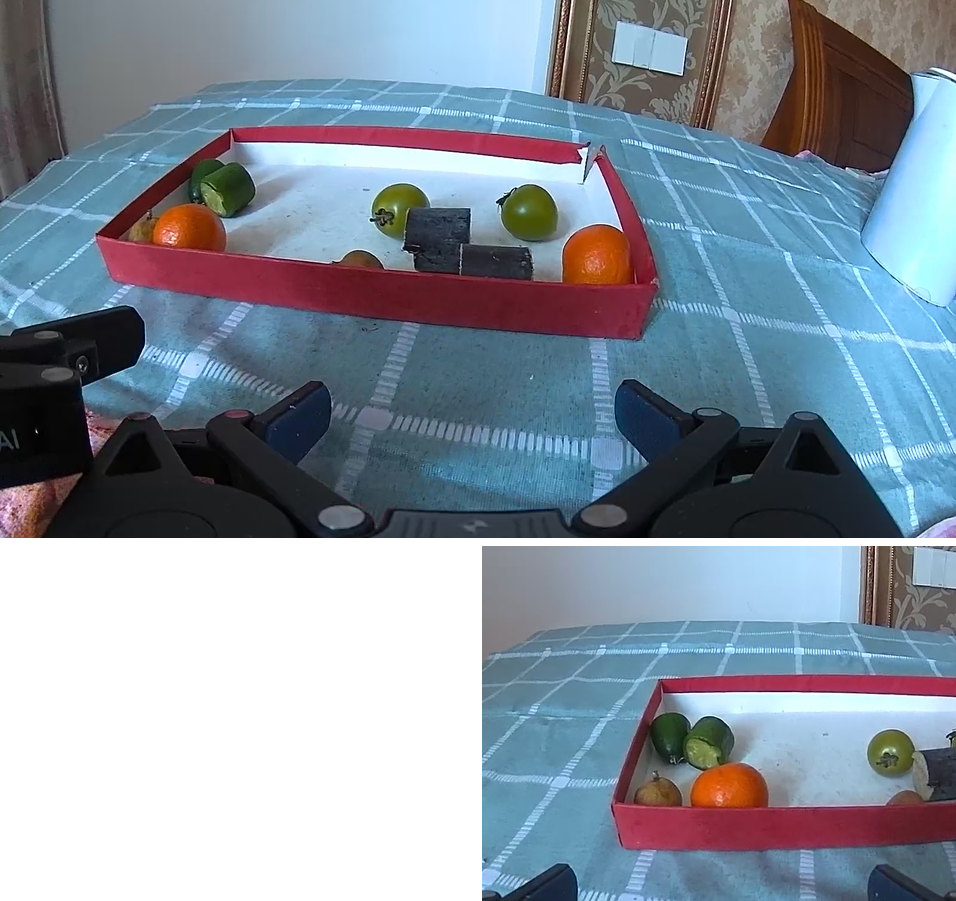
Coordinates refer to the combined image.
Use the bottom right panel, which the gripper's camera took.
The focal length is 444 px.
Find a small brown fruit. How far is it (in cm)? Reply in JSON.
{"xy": [657, 793], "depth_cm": 25.4}
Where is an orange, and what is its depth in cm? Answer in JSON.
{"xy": [730, 786], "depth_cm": 23.7}
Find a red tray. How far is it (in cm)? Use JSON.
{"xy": [847, 828], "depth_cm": 23.5}
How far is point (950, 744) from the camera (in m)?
0.343
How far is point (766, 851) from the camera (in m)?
0.248
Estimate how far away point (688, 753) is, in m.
0.308
